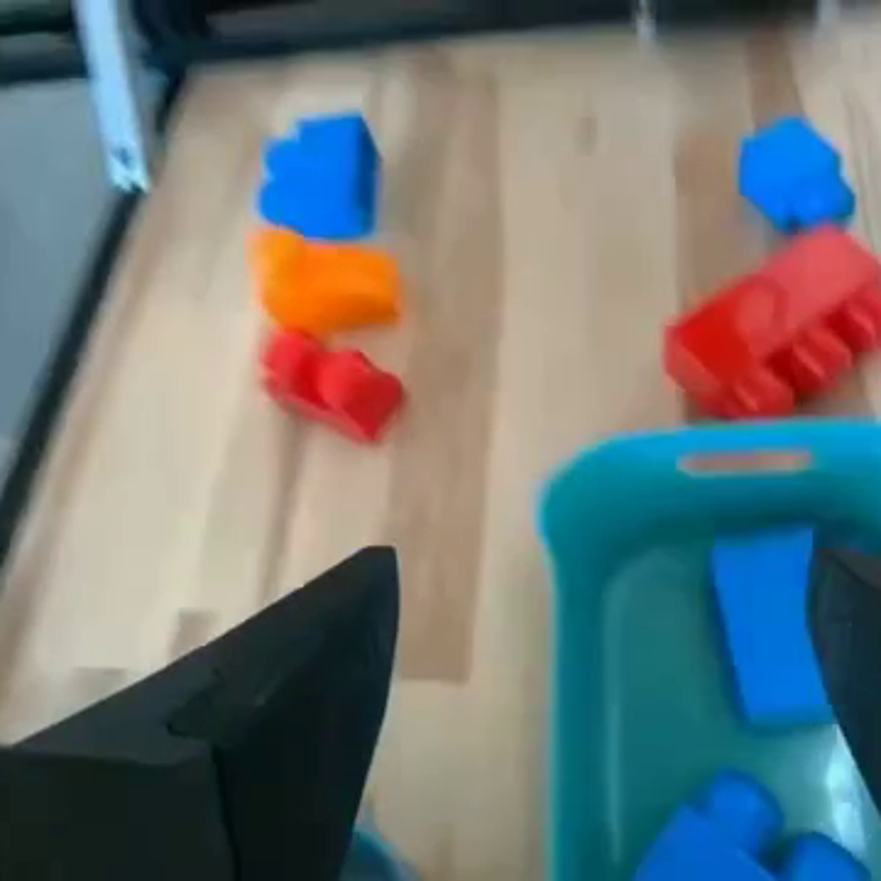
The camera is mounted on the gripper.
<question>Please say whether the red block at x=767, y=343 is narrow enough for gripper fingers that open to 0.14m. Yes or no?</question>
<answer>Yes</answer>
<question>Does the blue brick at x=319, y=162 lie closer to the camera than the blue block at x=759, y=561, or farther from it?</question>
<answer>Farther</answer>
<question>Left or right: which way does the blue block at x=759, y=561 travel to reach the blue brick at x=319, y=162 in this shot?</question>
<answer>Left</answer>
<question>Across the image, toward the red block at x=767, y=343, which way does the orange block at x=326, y=280 need to go? Left or right?</question>
<answer>Right</answer>
<question>If the robot picked up the blue brick at x=319, y=162 and carried it over to the blue block at x=759, y=561, would it move up or down in the image?</question>
<answer>Down</answer>
<question>In the frame, which way do you look from the blue brick at x=319, y=162 to find the red block at x=767, y=343: down or up?</question>
<answer>Down</answer>
